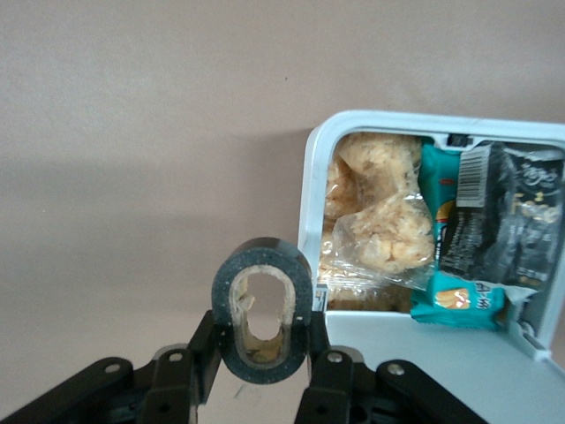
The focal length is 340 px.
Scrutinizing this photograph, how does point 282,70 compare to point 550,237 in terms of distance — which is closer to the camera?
point 550,237

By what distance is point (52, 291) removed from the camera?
0.317 metres

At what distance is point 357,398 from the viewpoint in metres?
0.106

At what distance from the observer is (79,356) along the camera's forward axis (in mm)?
333

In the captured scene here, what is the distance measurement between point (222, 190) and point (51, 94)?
0.159m

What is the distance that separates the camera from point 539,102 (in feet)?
0.924

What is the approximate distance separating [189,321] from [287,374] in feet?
0.666

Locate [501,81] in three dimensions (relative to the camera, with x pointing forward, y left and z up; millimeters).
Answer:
(278, -178, 110)

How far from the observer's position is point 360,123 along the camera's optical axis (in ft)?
0.544

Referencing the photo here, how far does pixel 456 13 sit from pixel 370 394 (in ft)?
0.948

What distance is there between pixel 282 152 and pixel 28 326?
29.4 cm

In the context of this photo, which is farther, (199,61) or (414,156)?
(199,61)

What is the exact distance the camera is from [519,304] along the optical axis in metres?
0.203

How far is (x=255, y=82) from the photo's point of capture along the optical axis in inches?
10.89

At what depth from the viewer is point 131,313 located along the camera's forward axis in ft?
1.059

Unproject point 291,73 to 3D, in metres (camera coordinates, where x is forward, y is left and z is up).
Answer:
(0.275, -0.005, 0.115)

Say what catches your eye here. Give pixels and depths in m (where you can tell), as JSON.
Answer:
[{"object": "black tape ring", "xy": [232, 291]}, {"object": "teal wrapper", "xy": [459, 304], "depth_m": 0.201}, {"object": "bin", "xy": [313, 190], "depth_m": 0.172}]

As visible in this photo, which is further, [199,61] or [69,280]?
[69,280]
